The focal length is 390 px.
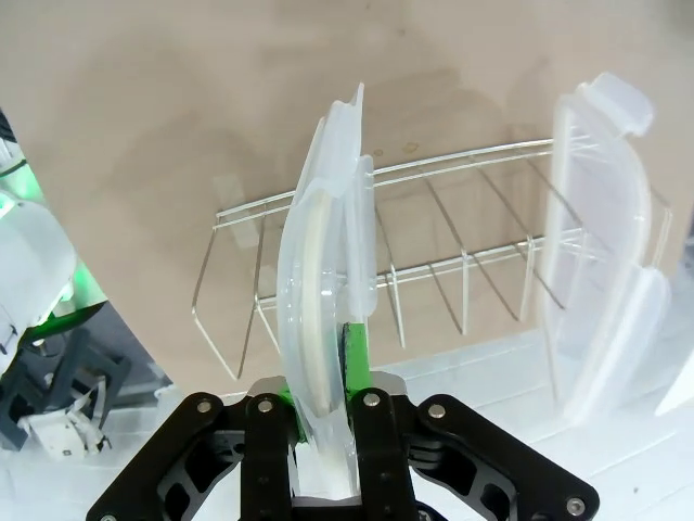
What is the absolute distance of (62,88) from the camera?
8.00 inches

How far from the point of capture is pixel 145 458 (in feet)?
0.269

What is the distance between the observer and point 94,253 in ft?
0.939

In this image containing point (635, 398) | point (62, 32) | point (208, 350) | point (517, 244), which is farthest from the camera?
point (635, 398)

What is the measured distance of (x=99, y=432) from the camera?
4.348 feet

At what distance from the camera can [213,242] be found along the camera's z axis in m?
0.292

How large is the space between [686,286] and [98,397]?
9.100 feet

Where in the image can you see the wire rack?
[434,217]

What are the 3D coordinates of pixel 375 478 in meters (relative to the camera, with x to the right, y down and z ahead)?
(0.006, 0.046, 0.078)

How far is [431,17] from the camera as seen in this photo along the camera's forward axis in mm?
205

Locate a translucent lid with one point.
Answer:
(315,251)

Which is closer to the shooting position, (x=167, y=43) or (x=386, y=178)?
(x=167, y=43)

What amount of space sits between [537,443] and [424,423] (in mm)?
1356

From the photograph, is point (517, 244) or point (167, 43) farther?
point (517, 244)

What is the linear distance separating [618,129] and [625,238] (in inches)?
1.83

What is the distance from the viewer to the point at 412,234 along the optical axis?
0.992 ft

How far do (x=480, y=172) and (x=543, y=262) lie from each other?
11.5 cm

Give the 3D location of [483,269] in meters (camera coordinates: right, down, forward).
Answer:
(0.117, 0.000, 0.327)

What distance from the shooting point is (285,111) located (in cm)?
23.8
